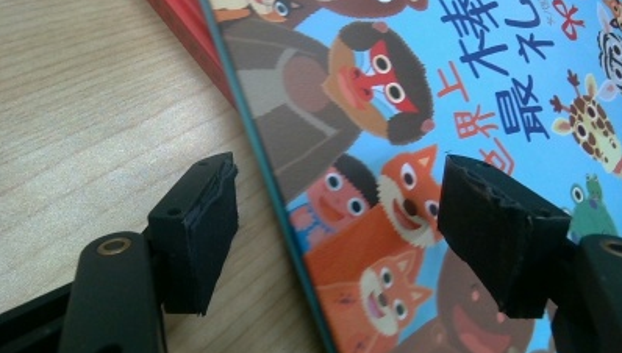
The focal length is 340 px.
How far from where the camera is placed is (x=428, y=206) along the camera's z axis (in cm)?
10.8

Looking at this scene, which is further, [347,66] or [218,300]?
[347,66]

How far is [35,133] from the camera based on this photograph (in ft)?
0.30

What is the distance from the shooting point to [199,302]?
66mm

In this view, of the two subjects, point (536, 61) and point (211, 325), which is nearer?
point (211, 325)

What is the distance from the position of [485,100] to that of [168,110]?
0.415 feet

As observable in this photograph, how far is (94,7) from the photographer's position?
10.4 centimetres

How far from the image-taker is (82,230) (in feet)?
0.29

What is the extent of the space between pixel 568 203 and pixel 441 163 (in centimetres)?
7.9

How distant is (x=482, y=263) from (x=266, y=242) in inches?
2.43

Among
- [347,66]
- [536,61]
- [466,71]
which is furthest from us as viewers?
[536,61]

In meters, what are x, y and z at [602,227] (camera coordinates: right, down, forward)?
(0.135, 0.023, 0.159)

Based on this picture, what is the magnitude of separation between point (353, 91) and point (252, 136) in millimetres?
43

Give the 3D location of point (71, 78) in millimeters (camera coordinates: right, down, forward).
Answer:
(-70, -29, 97)

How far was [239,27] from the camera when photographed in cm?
10.5

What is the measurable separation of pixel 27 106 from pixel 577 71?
235 millimetres

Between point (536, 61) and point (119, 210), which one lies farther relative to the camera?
point (536, 61)

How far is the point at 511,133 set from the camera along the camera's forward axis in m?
0.15

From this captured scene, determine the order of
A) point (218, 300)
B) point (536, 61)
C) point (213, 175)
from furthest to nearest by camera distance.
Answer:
point (536, 61) > point (218, 300) > point (213, 175)

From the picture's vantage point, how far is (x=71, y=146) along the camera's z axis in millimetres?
93

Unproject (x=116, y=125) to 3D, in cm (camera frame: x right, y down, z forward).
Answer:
(-5.8, -1.5, 9.9)

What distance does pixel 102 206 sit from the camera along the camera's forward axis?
3.66 inches

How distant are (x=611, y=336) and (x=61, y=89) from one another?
131mm
